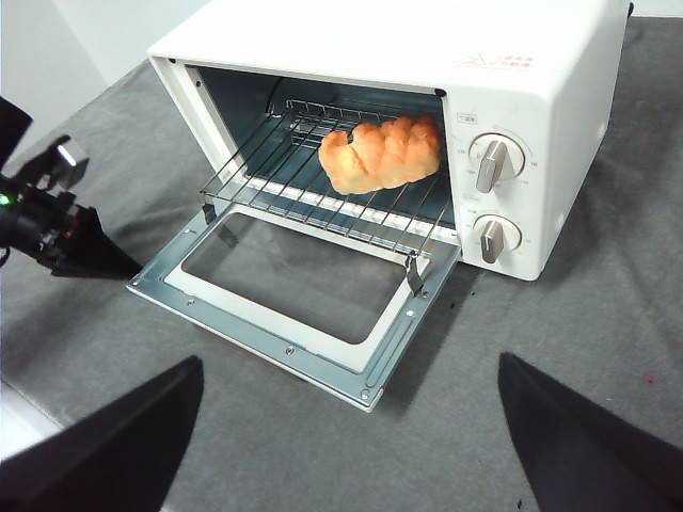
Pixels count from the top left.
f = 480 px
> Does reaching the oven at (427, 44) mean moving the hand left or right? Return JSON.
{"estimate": "right"}
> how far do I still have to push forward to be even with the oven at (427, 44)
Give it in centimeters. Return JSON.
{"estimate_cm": 25.2}
